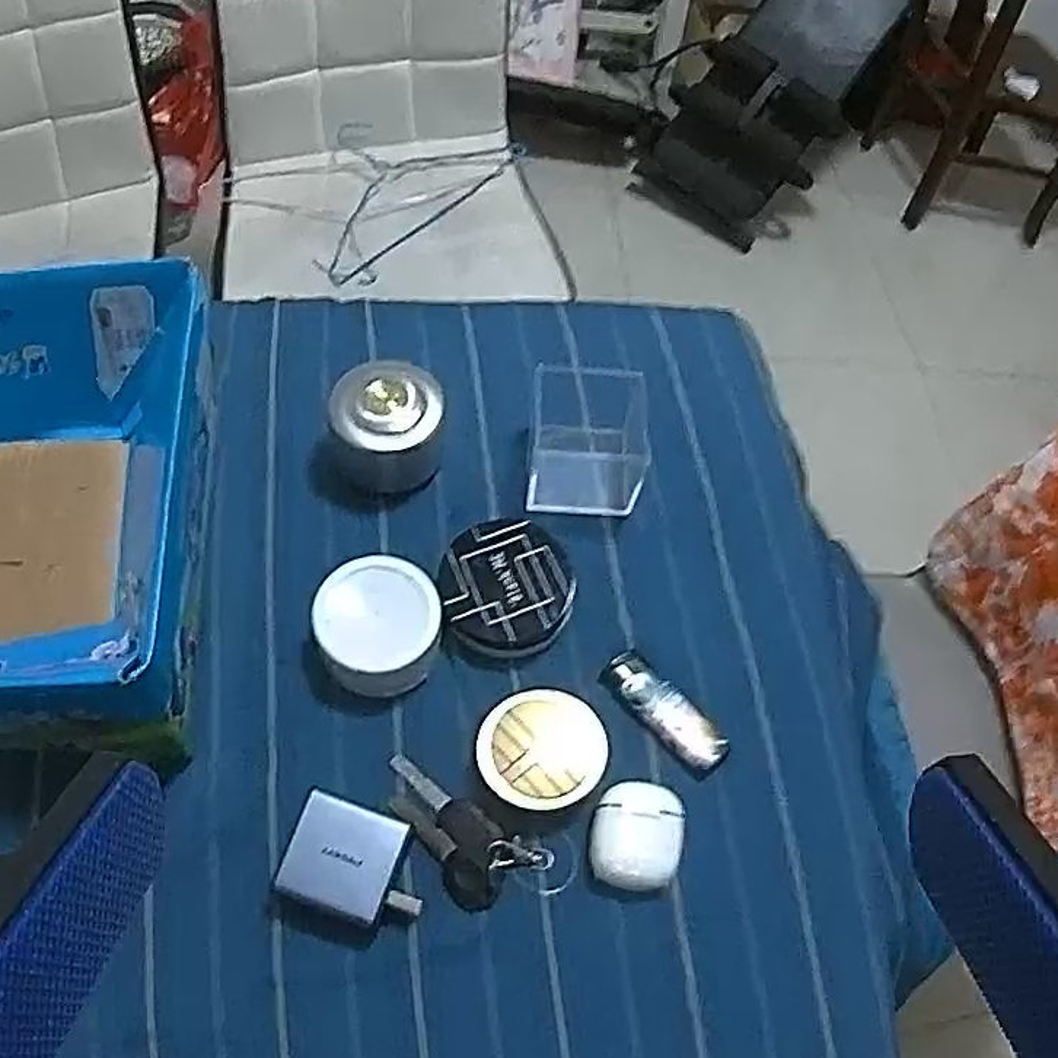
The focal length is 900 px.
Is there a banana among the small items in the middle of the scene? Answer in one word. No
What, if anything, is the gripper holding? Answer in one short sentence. The gripper is not holding anything.
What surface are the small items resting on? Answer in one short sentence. They are on a table covered with a blue striped cloth.
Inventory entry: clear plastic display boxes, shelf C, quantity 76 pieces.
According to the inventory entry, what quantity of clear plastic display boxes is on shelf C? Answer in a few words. 76 pieces
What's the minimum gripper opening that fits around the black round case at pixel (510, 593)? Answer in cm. 7.3 cm
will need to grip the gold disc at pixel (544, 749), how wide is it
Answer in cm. 6.7 cm
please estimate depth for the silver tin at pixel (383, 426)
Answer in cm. 50.7 cm
